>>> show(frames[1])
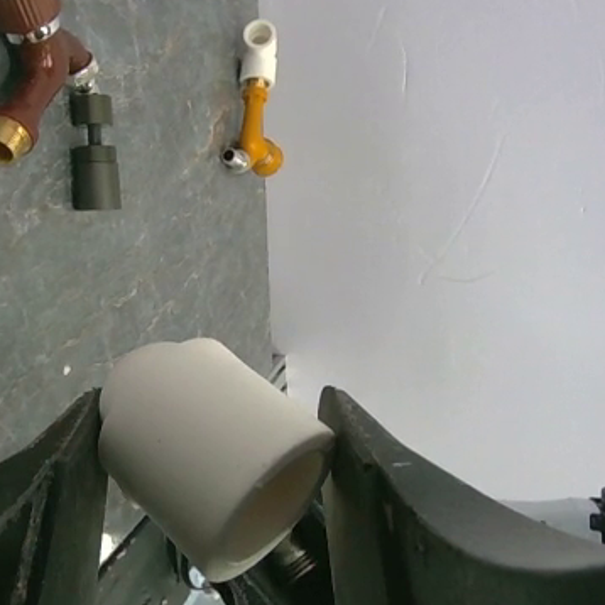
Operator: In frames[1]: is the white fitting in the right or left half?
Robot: Left.
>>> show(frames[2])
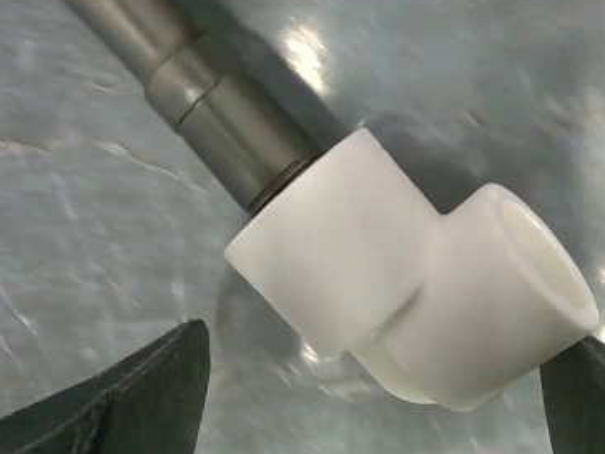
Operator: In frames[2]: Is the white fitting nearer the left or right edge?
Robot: Right.
